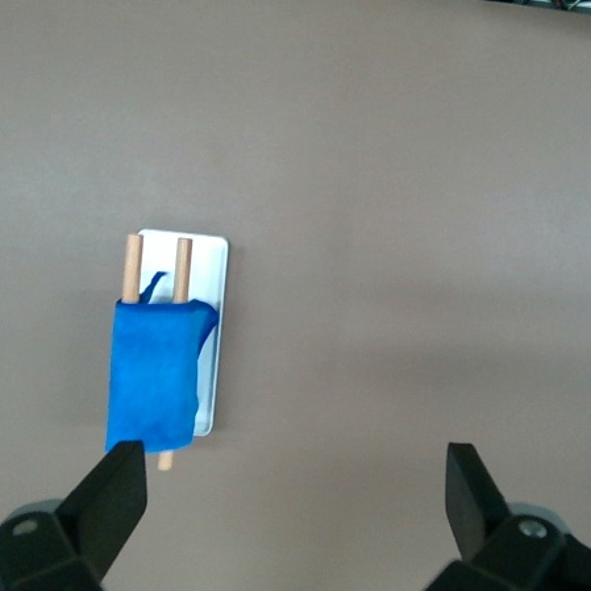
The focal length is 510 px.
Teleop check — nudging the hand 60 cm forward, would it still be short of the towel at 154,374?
No.

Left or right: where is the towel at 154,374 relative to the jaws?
I'd say left.

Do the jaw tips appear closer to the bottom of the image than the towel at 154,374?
Yes.

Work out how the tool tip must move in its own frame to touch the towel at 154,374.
Shift 15.8 cm left, 5.8 cm down and 32.6 cm forward.

